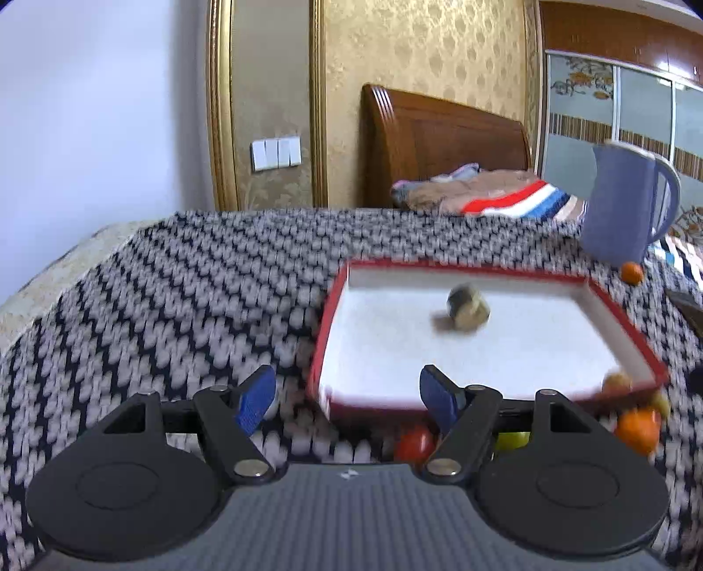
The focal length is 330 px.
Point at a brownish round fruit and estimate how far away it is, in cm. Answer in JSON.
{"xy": [468, 306], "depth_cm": 29.4}
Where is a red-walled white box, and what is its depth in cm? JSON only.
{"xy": [628, 334], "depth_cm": 26.0}
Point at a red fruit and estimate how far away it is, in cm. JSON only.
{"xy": [412, 443], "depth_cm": 18.3}
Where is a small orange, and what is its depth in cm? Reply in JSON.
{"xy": [631, 273], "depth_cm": 40.1}
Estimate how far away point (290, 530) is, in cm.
4.3
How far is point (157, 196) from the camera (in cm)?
83.5
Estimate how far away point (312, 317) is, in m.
0.325
